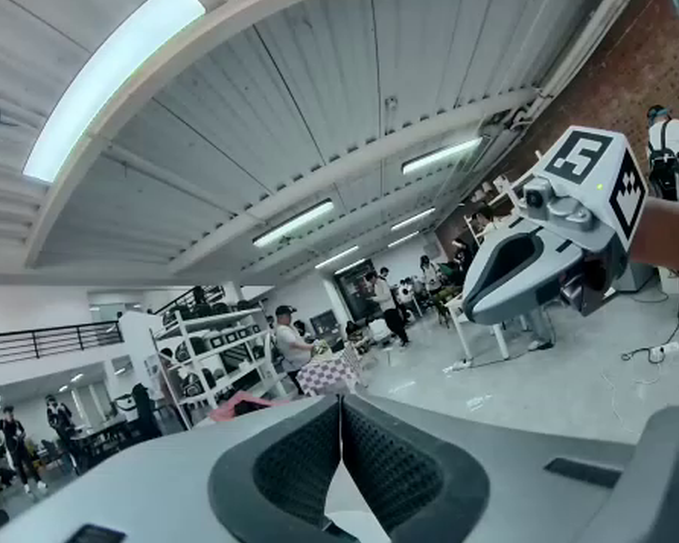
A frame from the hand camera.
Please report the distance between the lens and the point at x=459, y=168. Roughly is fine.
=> 223 inches or so.
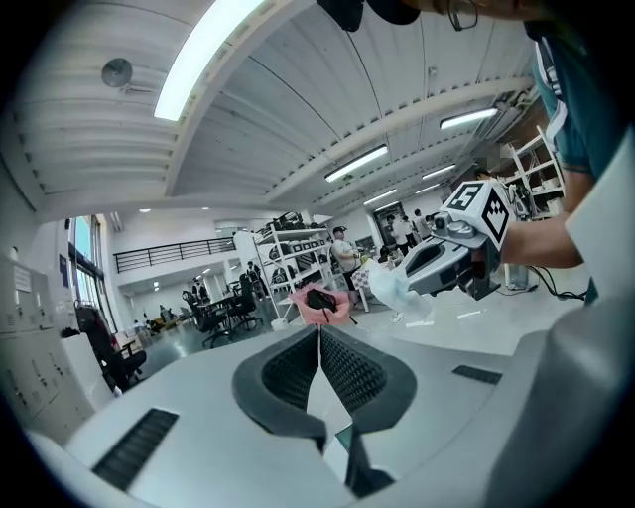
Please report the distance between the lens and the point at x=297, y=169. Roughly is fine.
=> 144 inches or so.
